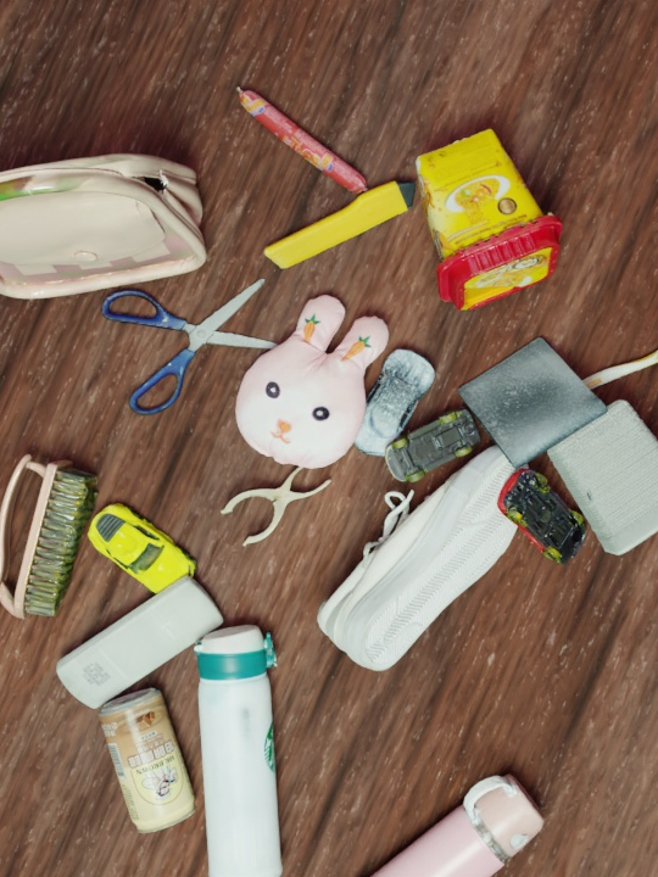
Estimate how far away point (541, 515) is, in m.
1.004
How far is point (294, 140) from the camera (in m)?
1.022
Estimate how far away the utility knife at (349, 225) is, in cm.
103.2
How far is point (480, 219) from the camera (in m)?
0.940
